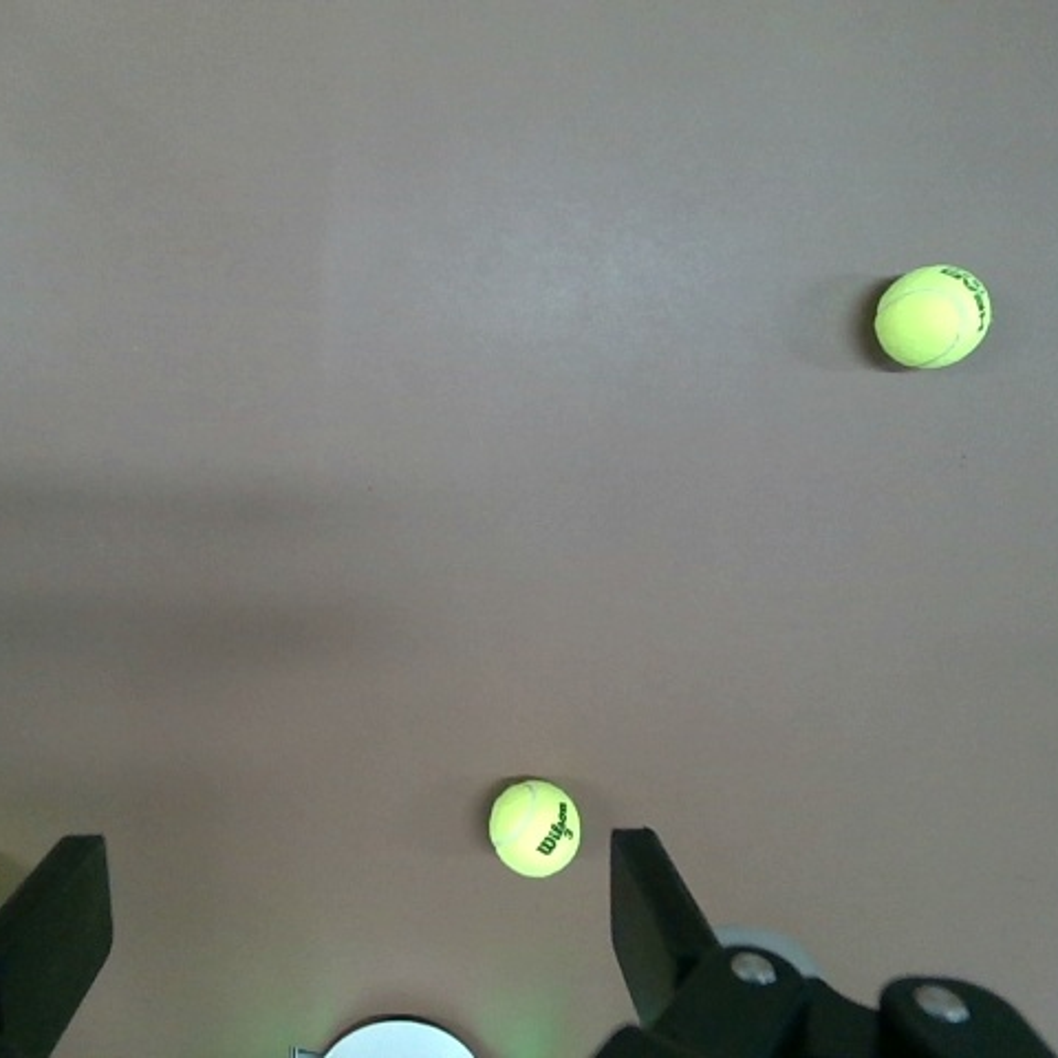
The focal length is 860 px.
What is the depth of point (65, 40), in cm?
56.7
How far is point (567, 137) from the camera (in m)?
0.576
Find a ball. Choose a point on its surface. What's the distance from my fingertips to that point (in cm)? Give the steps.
Where the fingertips would meet: at (361, 843), depth ≈ 16.4 cm
Ball: at (933, 314), depth ≈ 54.9 cm
Forward = object depth - fingertip depth = 54.9 - 16.4 = 38.5 cm
Right of the fingertips ≈ 34.6 cm
Down from the fingertips ≈ -20.2 cm
Total distance = √(forward² + right² + down²) = √(38.5² + 34.6² + (-20.2)²) = 55.6 cm
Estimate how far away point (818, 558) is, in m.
0.632
